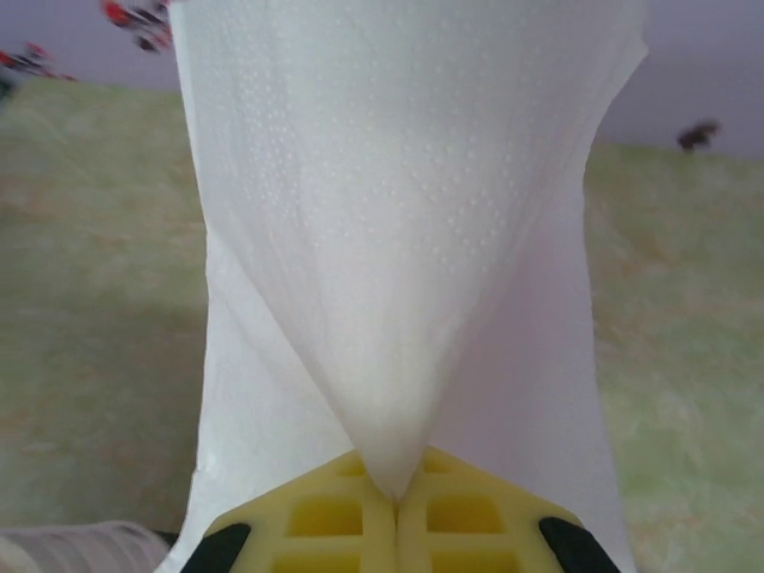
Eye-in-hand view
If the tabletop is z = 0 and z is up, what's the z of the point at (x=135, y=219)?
0.0 centimetres.
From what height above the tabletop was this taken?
40.3 centimetres.
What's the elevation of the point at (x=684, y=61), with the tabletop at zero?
10.2 centimetres.
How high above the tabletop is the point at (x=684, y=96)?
6.5 centimetres.
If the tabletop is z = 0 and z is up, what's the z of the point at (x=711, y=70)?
9.5 centimetres.
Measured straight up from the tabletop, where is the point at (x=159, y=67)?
3.5 centimetres.
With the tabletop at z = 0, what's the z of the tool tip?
30.4 centimetres.
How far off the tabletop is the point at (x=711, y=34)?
12.8 centimetres.
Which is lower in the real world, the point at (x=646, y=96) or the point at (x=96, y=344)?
The point at (x=96, y=344).
